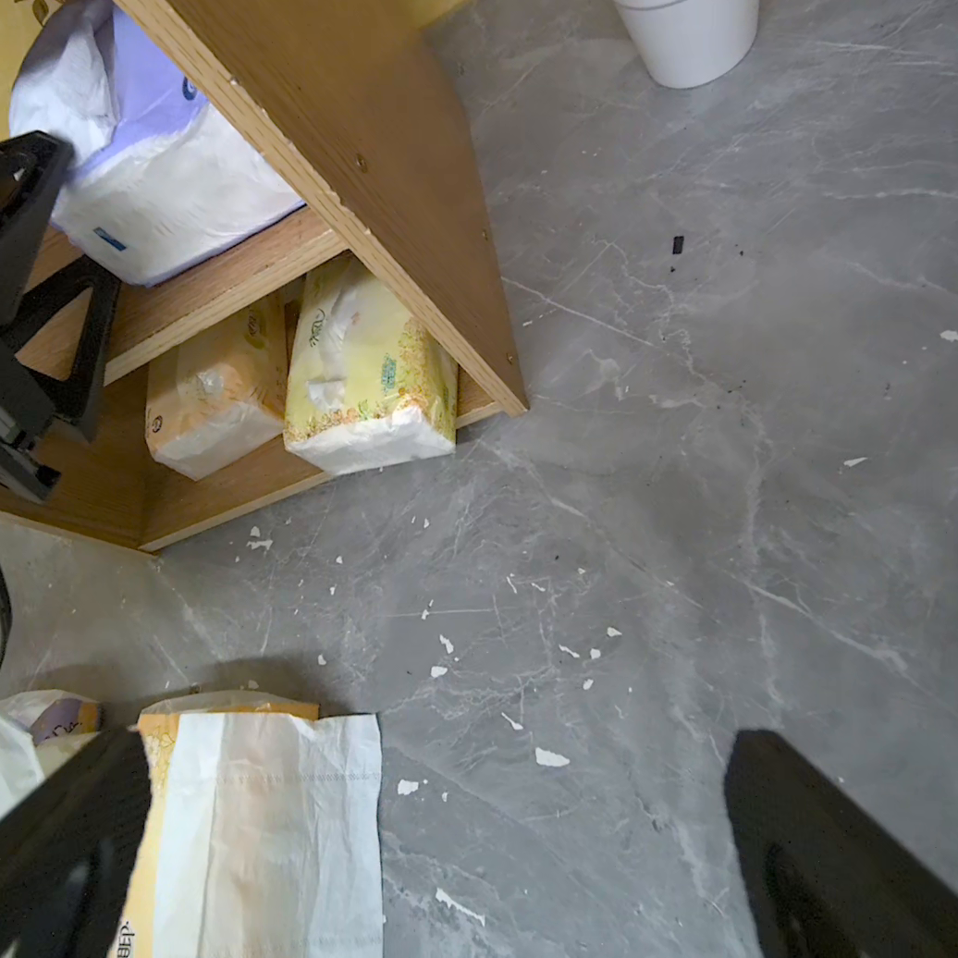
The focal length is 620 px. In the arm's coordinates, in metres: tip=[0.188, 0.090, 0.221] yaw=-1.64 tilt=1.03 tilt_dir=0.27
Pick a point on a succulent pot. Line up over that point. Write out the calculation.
Succulent pot: at (687, 4)
Spot straight below the gripper: (679, 762)
Gap right in the image ≈ 0.073 m
Gap up in the image ≈ 0.346 m
Image right, in the arm's axes = (cos(yaw), sin(yaw)) = (cos(-1.64), sin(-1.64)) = (-0.069, -0.998)
Image up, in the arm's axes = (-sin(yaw), cos(yaw)) = (0.998, -0.069)
Move = gap right · image right + gap up · image up = 0.073 · (-0.069, -0.998) + 0.346 · (0.998, -0.069) = (0.340, -0.097) m
Goal = tip + move = (0.188, 0.090) + (0.340, -0.097) = (0.528, -0.007) m
Distance to move = √(0.340² + (-0.097)²) = 0.354 m
Lined up before the move (within 0.02 m)? 0.354 ≥ 0.02, so no
